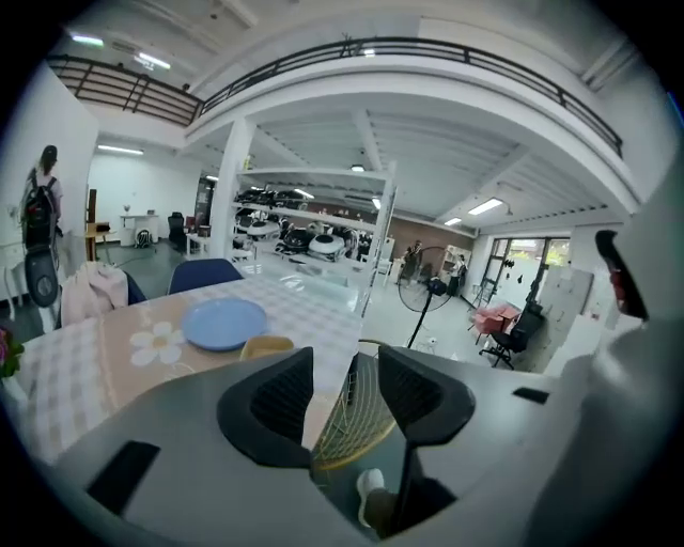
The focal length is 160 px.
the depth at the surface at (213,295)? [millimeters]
542mm
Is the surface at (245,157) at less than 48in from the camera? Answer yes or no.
no
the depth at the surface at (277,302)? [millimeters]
628mm
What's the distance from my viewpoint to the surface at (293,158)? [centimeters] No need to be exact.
318cm
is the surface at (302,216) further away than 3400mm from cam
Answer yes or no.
no
